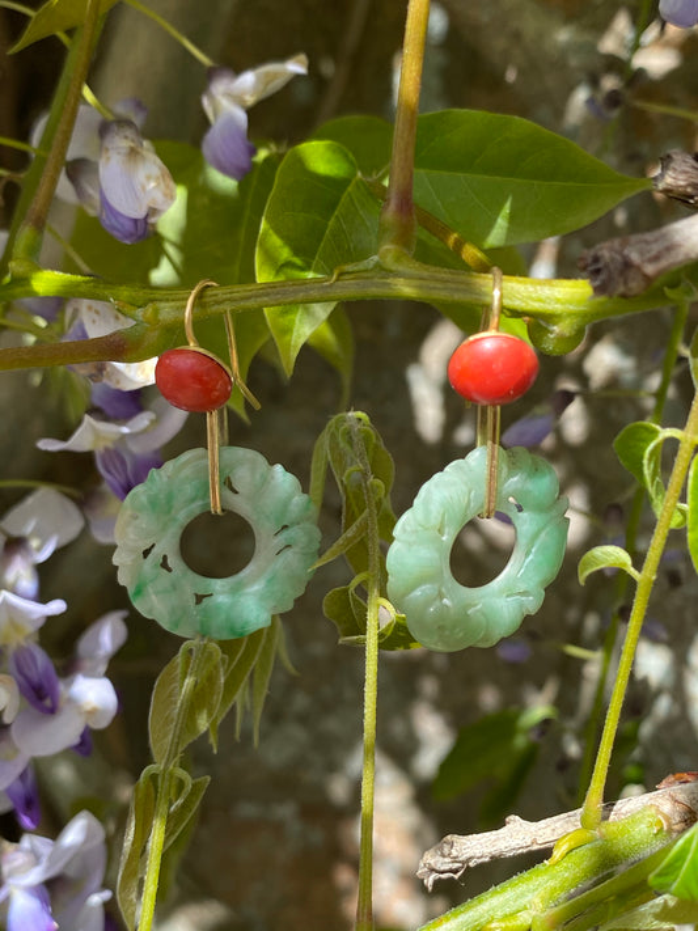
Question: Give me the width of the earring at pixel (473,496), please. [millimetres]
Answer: 19

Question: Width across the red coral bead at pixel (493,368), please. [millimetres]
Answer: 10

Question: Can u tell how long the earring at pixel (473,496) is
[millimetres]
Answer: 46

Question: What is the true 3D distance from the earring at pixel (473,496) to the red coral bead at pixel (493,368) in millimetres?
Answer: 18

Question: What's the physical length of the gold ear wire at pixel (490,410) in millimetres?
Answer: 30

